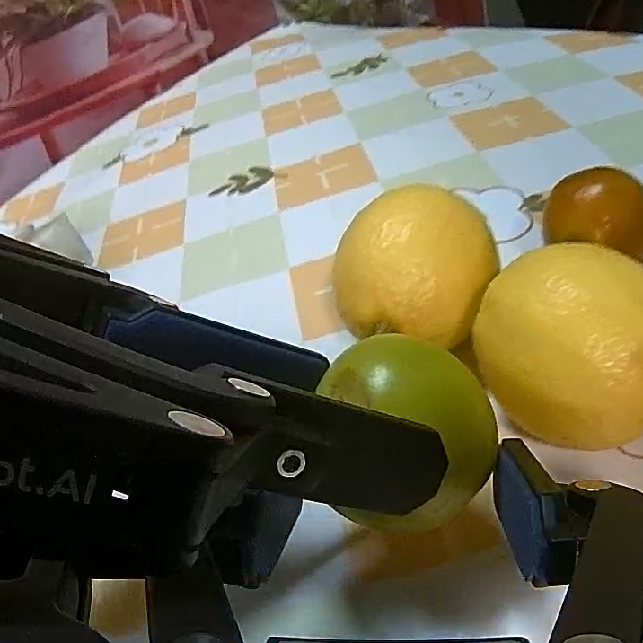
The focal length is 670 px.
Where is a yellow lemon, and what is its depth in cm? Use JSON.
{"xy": [585, 353], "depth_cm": 16.5}
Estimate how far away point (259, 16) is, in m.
0.983
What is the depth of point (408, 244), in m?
0.212
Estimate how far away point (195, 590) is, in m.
0.071
